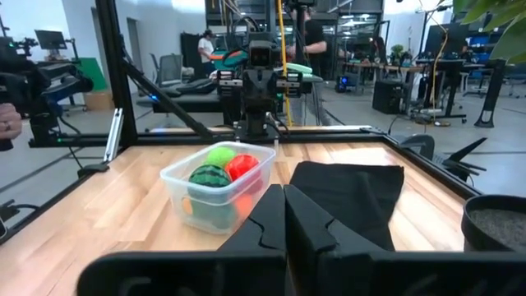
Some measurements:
Please report the left/right offset of the plant pot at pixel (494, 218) from the gripper.
right: 230 mm
As the gripper's camera sees it, which way, up or down, to aim at the plant pot?
down
What forward advance puts the fingertips level with the plant pot?
137 mm
